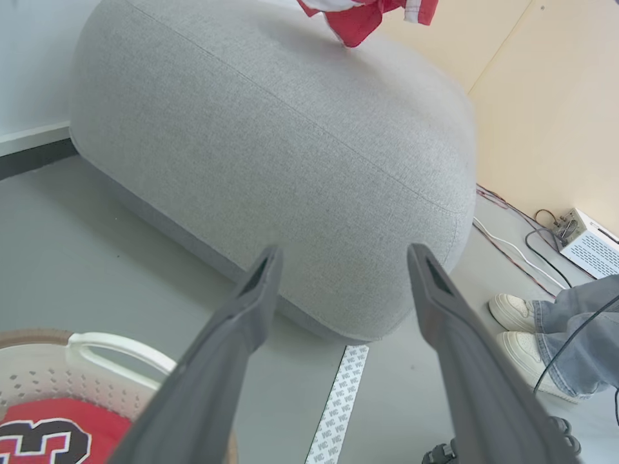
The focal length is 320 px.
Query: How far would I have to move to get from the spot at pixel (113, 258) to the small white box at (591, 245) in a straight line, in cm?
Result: about 157.0 cm
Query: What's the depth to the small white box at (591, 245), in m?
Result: about 1.145 m
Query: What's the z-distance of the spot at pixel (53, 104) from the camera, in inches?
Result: about 19.6 in
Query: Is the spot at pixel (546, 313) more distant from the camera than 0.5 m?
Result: yes
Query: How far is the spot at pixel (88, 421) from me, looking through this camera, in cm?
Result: about 28.7 cm
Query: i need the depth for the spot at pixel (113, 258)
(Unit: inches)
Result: about 18.9 in
